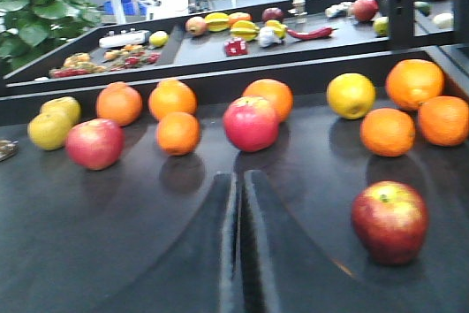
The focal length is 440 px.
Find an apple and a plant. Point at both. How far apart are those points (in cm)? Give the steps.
Apple: pixel (390, 214), depth ~ 42.9 cm
Plant: pixel (33, 6), depth ~ 240.5 cm
Difference across the image ~ 140.9 cm
Depth difference = 240.5 - 42.9 = 197.6 cm
Total distance = sqrt(difference across the image**2 + depth difference**2) = sqrt(140.9**2 + 197.6**2) = 242.7 cm
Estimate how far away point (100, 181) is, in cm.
74.0
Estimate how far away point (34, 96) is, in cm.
106.5
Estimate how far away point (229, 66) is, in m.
1.069
